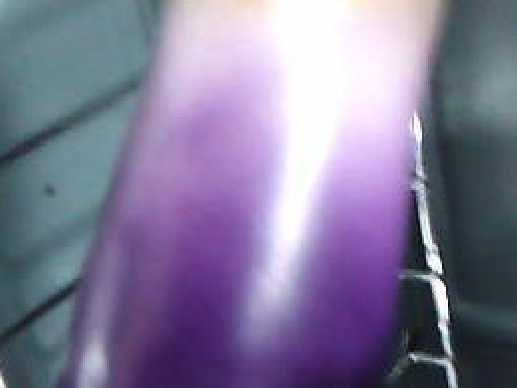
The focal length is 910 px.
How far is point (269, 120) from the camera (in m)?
0.097
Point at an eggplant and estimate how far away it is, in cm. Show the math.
Location: (241, 368)
Endpoints: (100, 232), (399, 265)
Span in the image = √((399 − 100)² + (265 − 232)²) = 301 px
Real span ≈ 3.4 cm
Depth = focal length × real span ÷ span in the image = 910 × 3.4 ÷ 301 = 10.3 cm
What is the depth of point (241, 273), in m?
0.097
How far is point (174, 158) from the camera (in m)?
0.099
